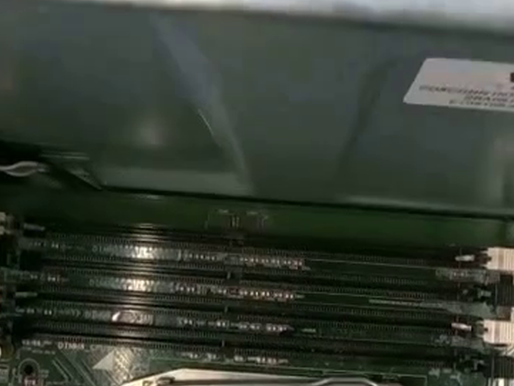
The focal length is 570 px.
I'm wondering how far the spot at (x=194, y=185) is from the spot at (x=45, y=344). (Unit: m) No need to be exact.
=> About 0.07 meters.
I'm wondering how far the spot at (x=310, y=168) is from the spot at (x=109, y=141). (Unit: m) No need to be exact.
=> About 0.04 meters.
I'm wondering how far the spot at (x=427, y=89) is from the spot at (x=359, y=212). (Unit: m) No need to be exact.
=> About 0.10 meters.
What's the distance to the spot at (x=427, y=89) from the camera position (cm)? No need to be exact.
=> About 7 centimeters.
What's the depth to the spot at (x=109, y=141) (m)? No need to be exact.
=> About 0.13 meters.
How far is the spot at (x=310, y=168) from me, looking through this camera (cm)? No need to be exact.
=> About 13 centimeters.
